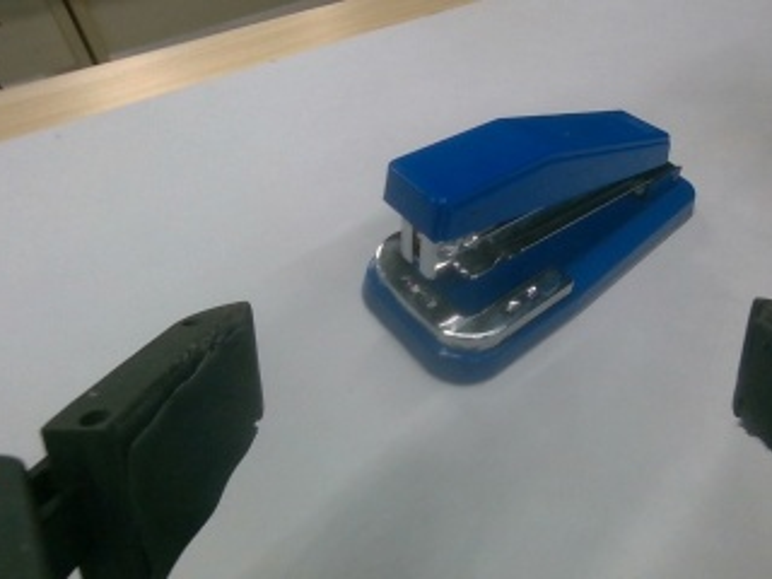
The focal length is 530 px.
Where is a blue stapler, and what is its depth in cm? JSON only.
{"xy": [539, 199], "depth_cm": 15.1}
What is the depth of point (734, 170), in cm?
23.4
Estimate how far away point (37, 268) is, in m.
0.181
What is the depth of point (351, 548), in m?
0.126
